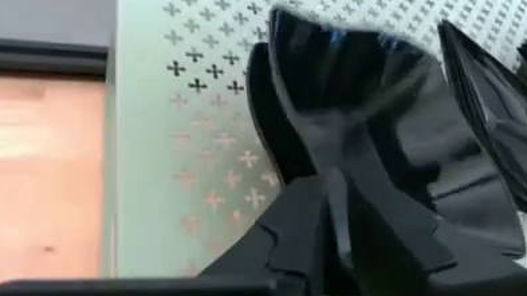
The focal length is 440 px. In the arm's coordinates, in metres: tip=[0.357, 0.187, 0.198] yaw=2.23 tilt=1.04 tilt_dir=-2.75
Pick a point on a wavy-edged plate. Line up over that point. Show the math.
Wavy-edged plate: pixel (342, 81)
Going straight down, the gripper lands at: (259, 242)
Offset right in the image: about 0.015 m
Offset up in the image: about 0.049 m
Image right, in the arm's axes = (cos(yaw), sin(yaw)) = (cos(2.23), sin(2.23)) = (-0.612, 0.790)
Image up, in the arm's axes = (-sin(yaw), cos(yaw)) = (-0.790, -0.612)
Move = offset right * image right + offset up * image up = 0.015 * (-0.612, 0.790) + 0.049 * (-0.790, -0.612) = (-0.048, -0.018) m
Target = tip + move = (0.357, 0.187) + (-0.048, -0.018) = (0.309, 0.169) m
Distance to move = sqrt((-0.048)^2 + (-0.018)^2) = 0.051 m
Lined up already (within 0.02 m)? 0.051 >= 0.02, so no
